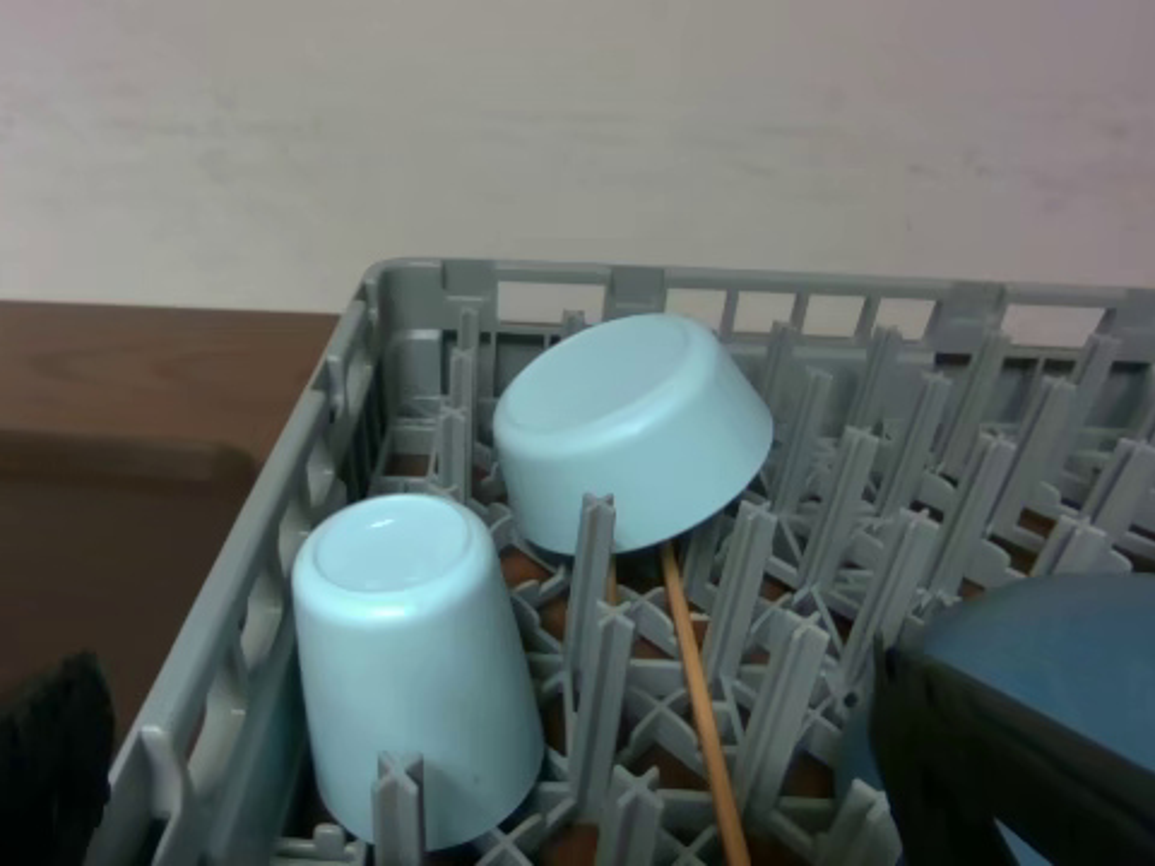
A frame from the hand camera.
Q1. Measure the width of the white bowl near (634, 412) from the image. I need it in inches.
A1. 4.0 inches.

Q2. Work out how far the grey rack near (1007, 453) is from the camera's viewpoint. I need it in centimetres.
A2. 30.6 centimetres.

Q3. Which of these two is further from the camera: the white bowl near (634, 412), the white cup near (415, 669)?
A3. The white bowl.

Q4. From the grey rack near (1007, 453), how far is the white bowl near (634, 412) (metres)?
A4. 0.156 metres.

